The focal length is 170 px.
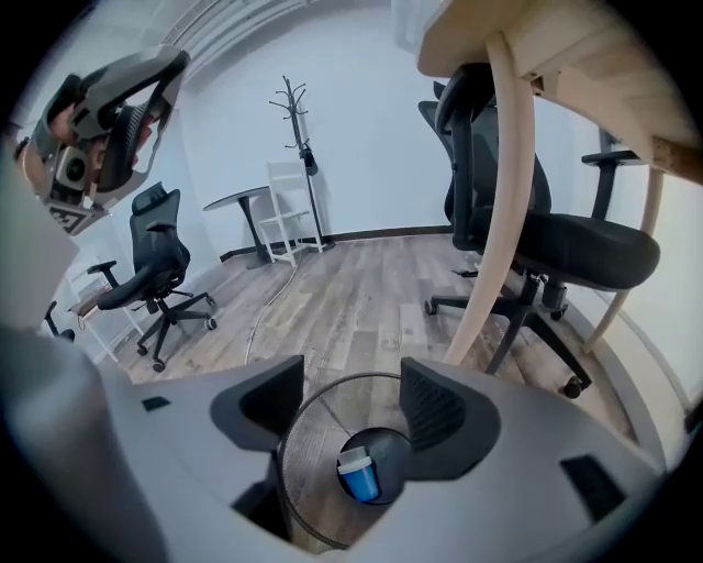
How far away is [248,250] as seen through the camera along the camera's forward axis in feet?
7.264

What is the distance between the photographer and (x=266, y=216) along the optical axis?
1.845 m

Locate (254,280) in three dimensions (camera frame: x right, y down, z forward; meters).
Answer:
(-0.823, 0.061, 1.289)

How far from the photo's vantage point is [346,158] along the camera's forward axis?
139.6 cm

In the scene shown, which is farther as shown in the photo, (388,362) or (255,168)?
(255,168)

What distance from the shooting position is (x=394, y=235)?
5.724 feet

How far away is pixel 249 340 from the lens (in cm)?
67.9

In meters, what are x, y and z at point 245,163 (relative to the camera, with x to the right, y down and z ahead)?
(-1.205, -1.266, 1.489)

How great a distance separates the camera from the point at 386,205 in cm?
158.0

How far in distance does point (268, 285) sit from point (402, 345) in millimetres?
1034

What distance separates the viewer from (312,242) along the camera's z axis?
1970 mm

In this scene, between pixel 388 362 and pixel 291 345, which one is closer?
pixel 388 362

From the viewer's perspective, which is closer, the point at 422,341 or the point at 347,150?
the point at 422,341

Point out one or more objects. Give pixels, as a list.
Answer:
- blue paper cup (359,475)
- black office chair (560,236)
- pale wooden table (548,45)
- trash bin (296,438)

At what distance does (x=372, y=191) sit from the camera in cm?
153.2

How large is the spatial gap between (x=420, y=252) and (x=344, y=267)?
63.4 cm

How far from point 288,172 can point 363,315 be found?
47.72 inches

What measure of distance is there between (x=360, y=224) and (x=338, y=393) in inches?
62.30
